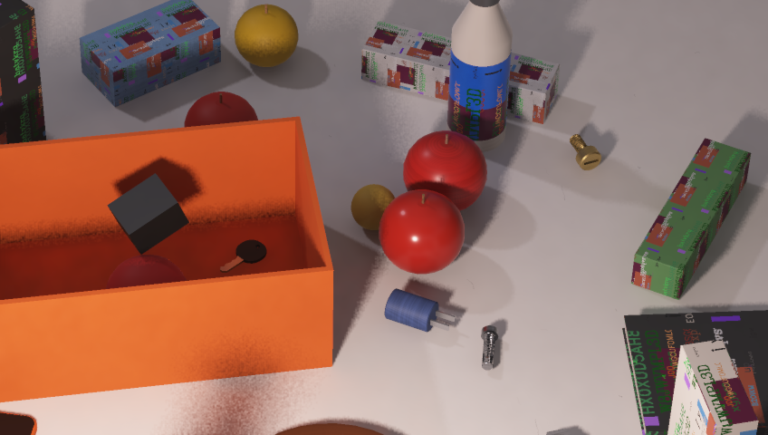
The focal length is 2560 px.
From the lens, the box at x=149, y=50 is about 250 centimetres away.
From the key at x=246, y=255 to the box at x=149, y=50 it is 27 centimetres.
The camera sees the point at x=139, y=31 at a depth of 252 centimetres.
